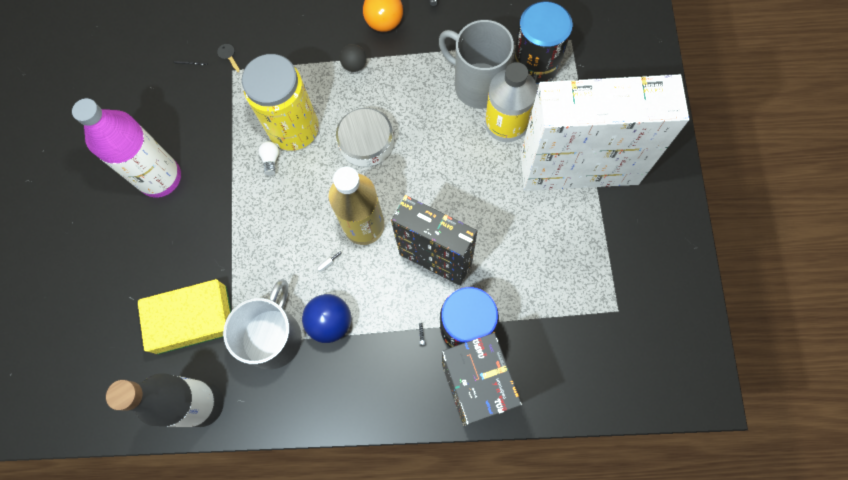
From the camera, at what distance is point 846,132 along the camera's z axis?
161.1 cm

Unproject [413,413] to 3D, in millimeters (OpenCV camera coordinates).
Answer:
(-14, 235, 867)

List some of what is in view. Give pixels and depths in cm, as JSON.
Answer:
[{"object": "box", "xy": [434, 240], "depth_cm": 76.8}, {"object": "sponge", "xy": [184, 317], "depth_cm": 87.3}]

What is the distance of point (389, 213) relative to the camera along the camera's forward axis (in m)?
0.950

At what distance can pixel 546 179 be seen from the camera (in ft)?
2.996

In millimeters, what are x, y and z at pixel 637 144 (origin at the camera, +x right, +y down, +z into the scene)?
(271, -121, 813)

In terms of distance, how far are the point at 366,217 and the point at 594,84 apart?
32.7 cm

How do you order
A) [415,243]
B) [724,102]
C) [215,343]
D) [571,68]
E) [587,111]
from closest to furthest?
[587,111], [415,243], [215,343], [571,68], [724,102]

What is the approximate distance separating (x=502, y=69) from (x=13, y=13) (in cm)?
82.9

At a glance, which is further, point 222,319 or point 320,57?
point 320,57

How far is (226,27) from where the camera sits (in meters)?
1.053

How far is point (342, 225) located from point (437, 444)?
742mm

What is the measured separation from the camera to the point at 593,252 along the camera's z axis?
3.028 ft

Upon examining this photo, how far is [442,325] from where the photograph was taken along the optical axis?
81.2 cm

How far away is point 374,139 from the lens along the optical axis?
947 mm

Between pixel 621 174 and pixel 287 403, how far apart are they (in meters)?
0.564

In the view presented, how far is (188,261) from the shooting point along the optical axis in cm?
93.9

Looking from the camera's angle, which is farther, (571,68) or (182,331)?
(571,68)
